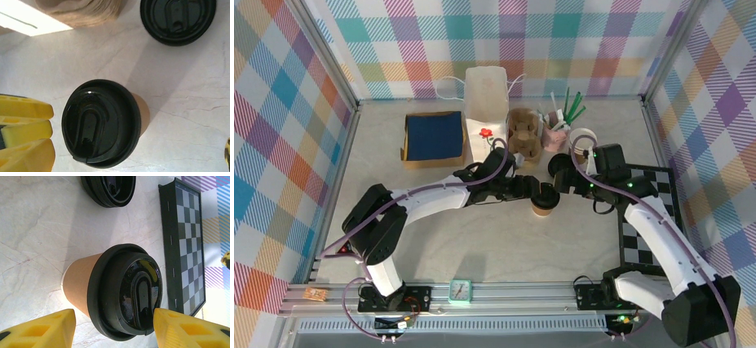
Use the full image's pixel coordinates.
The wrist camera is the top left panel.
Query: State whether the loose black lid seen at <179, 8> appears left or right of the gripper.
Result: right
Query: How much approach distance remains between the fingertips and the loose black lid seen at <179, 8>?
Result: around 17.9 cm
